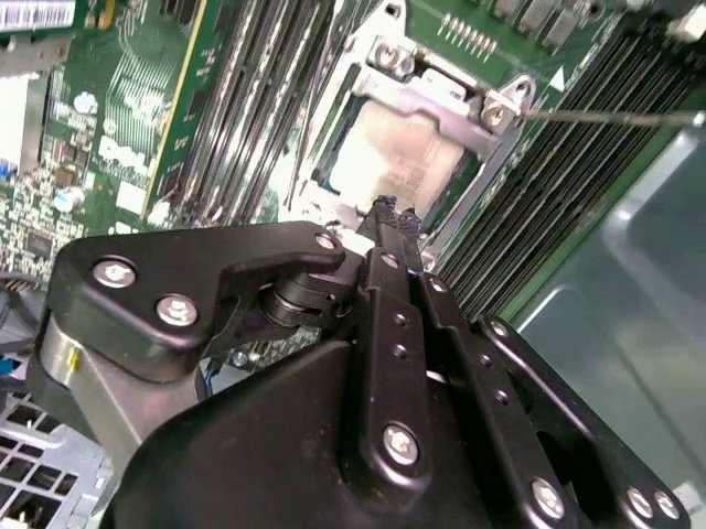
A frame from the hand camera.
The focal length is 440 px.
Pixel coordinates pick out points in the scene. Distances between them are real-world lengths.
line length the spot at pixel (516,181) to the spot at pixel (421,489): 148 millimeters
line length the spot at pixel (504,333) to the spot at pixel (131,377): 92 millimeters
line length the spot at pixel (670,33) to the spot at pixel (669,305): 89 millimeters
